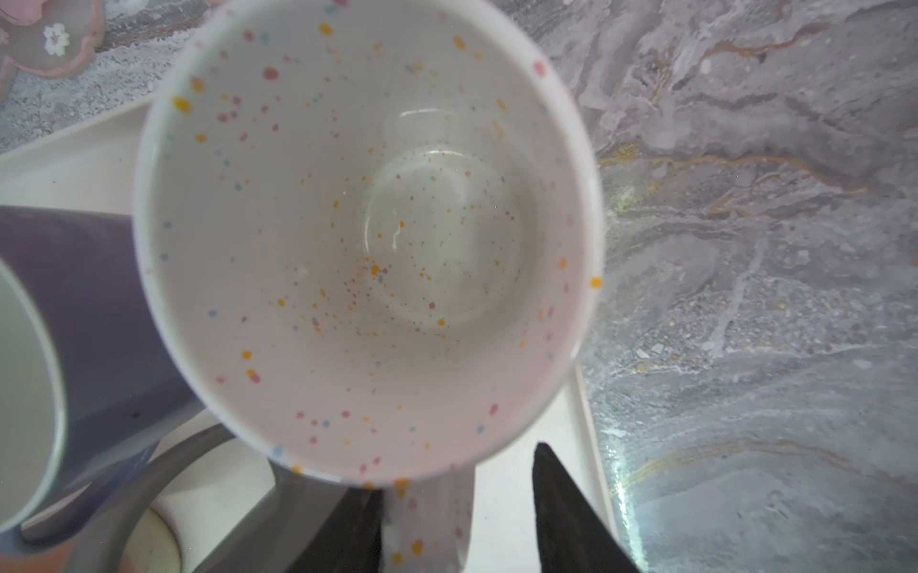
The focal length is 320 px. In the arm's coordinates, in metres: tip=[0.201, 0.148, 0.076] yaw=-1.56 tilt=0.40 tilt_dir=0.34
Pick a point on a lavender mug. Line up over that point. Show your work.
Lavender mug: pixel (97, 395)
Spot straight below the gripper: (476, 374)
Error right in the picture: about -0.096 m
Error up in the picture: about 0.022 m, ignoring height (the point only appears below the landing spot because of the viewpoint)
Picture right, in the arm's axes = (cos(yaw), sin(yaw)) = (cos(-1.56), sin(-1.56)) = (0.011, -1.000)
Picture up, in the arm's axes = (-sin(yaw), cos(yaw)) = (1.000, 0.011)
Move = error right * picture right + error up * picture up = -0.096 * (0.011, -1.000) + 0.022 * (1.000, 0.011) = (0.021, 0.096) m
Target = tip + move = (0.201, 0.148) + (0.021, 0.096) = (0.222, 0.244) m
Distance to move = sqrt(0.021^2 + 0.096^2) = 0.098 m
Lined up before the move (within 0.02 m)? 0.098 >= 0.02, so no
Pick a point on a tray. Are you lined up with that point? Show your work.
Tray: pixel (215, 488)
Spot straight below the gripper: (476, 374)
Error right in the picture: about -0.148 m
Error up in the picture: about -0.067 m
Picture right, in the arm's axes = (cos(yaw), sin(yaw)) = (cos(-1.56), sin(-1.56)) = (0.011, -1.000)
Picture up, in the arm's axes = (-sin(yaw), cos(yaw)) = (1.000, 0.011)
Move = error right * picture right + error up * picture up = -0.148 * (0.011, -1.000) + (-0.067) * (1.000, 0.011) = (-0.069, 0.147) m
Target = tip + move = (0.201, 0.148) + (-0.069, 0.147) = (0.132, 0.295) m
Distance to move = sqrt((-0.069)^2 + 0.147^2) = 0.162 m
Lined up (within 0.02 m)? 0.162 >= 0.02, so no
